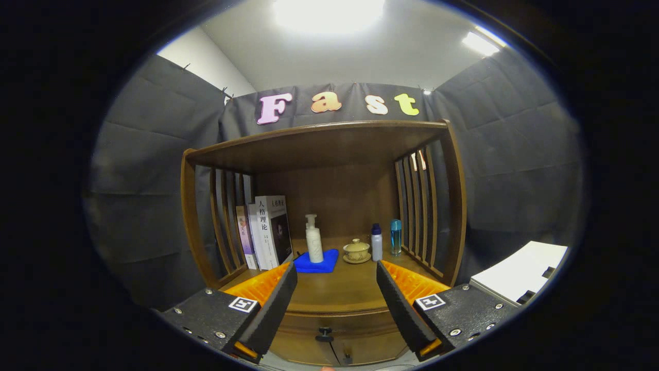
Query: Farther one, the spot at [301, 112] or the spot at [343, 259]?
Result: spot at [301, 112]
Query: Which has the lower depth value, the spot at [337, 311] or the spot at [420, 109]?
Result: spot at [337, 311]
Query: Is the spot at [235, 293] nearer than 5 cm to the camera or not? Yes or no?
Result: No
Query: Now find how far the spot at [343, 259] is from the spot at [386, 200]. Report lengths in centimeters. Leave out the unit.
Result: 28.4
Query: Tell me the distance from the viewpoint to the spot at [386, 200]. Report lengths in centimeters. Leave out the unit.
Result: 59.2
Query: Guess how far the spot at [423, 242] is from the lens. Report lengths in centimeters. Leave out the unit.
Result: 37.7
Query: What's the length of the vector from the spot at [337, 311] to the spot at [420, 109]? Report lengths in centimeters. Leave out the unit.
Result: 149.4
